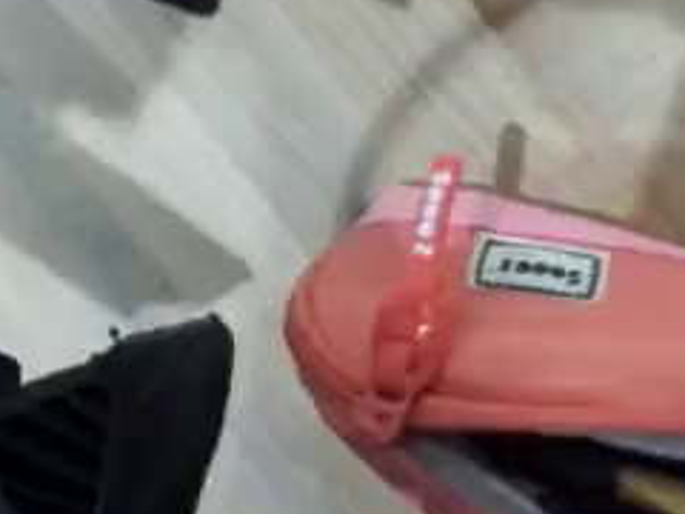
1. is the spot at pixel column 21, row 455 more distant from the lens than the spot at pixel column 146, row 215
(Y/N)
N
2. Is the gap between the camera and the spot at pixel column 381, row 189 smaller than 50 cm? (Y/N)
Y
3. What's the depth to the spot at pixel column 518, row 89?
approx. 30.7 cm
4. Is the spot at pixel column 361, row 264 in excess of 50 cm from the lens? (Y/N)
N
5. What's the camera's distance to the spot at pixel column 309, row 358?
approx. 26.0 cm
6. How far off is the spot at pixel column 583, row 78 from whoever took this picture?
approx. 30.0 cm
